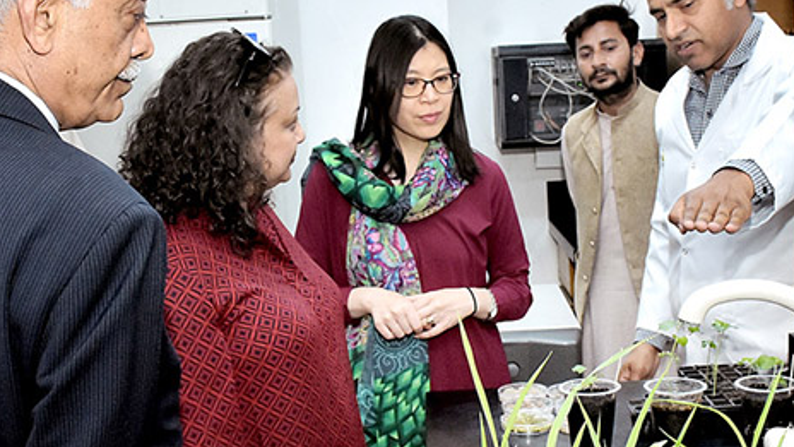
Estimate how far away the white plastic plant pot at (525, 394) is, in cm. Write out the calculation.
Edge pixels: (498, 398), (549, 393)
True span ≈ 8.0 cm
Apparent span = sqrt((549 - 498)^2 + (398 - 393)^2) = 51 px
Focal length ≈ 1030 px
Distance = focal length * true span / apparent span = 1030 * 8.0 / 51 = 161.6 cm
